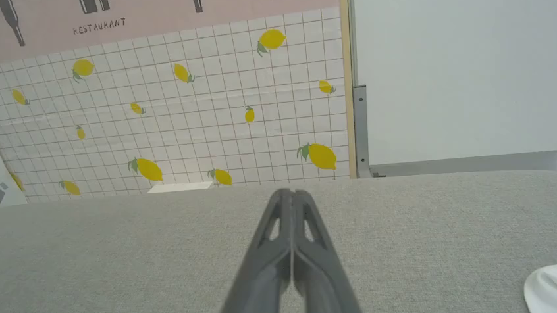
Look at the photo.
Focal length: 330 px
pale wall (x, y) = [517, 39]
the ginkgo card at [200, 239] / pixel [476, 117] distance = no ginkgo card in view
